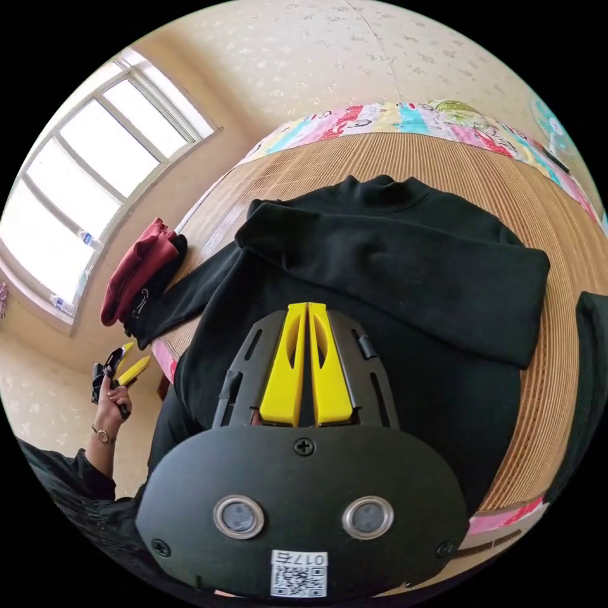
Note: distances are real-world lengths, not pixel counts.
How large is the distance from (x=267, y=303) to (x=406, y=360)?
18.8 cm

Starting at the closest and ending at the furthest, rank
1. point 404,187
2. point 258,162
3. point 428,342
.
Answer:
point 428,342 → point 404,187 → point 258,162

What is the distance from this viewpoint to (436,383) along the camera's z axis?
0.136 metres

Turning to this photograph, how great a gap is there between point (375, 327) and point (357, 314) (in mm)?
24

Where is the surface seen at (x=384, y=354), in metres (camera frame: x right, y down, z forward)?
(0.077, 0.043, 0.160)

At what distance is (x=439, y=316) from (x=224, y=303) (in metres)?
0.277

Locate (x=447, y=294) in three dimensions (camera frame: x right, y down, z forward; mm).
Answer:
(152, -18, 155)

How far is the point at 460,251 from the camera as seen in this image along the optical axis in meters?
0.157

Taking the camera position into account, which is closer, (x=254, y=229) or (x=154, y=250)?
(x=254, y=229)

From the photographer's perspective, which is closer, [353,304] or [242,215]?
[353,304]

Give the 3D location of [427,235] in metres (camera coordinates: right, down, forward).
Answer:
(0.155, -0.095, 0.183)

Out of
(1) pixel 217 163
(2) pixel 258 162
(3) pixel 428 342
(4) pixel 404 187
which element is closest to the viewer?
(3) pixel 428 342

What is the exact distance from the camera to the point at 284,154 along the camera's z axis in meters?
0.559

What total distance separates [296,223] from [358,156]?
13.28 inches

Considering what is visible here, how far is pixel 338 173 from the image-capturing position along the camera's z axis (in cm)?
34.9

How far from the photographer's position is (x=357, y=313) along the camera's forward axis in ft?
0.624

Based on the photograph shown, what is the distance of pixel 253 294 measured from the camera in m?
0.258

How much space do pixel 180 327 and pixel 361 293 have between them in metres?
0.383

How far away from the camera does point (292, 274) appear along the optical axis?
23.9 cm

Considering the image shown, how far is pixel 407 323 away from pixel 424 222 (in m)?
0.152

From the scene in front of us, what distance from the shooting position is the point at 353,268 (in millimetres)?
204

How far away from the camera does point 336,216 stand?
9.42 inches

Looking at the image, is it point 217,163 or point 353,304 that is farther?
point 217,163
